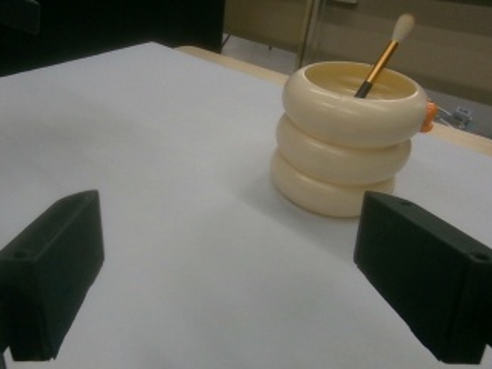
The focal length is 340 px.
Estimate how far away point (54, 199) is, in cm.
28.2
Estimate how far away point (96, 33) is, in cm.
82.2
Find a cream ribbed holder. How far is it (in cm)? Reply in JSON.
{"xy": [343, 134], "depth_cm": 22.4}
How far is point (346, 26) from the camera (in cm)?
131.7
